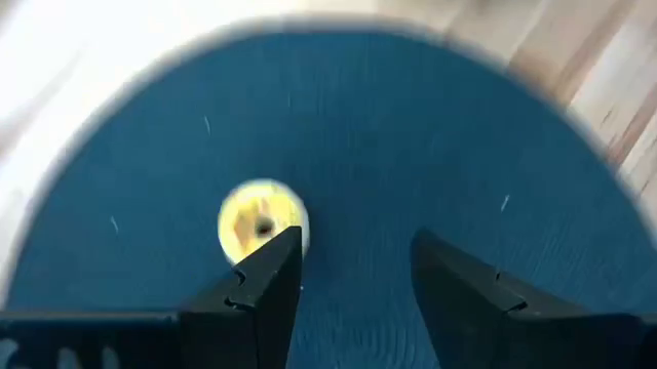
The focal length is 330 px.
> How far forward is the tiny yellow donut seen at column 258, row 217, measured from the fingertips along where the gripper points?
about 71 mm
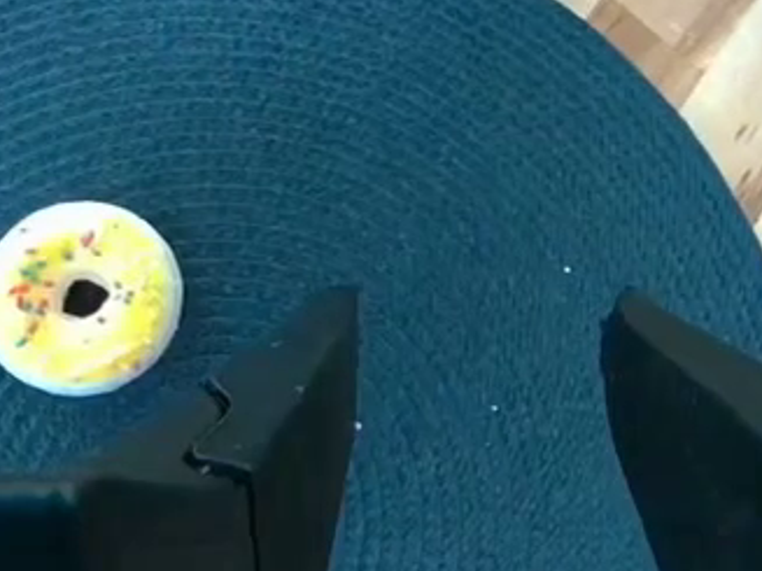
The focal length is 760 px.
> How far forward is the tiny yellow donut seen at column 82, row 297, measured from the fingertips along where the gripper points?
about 84 mm
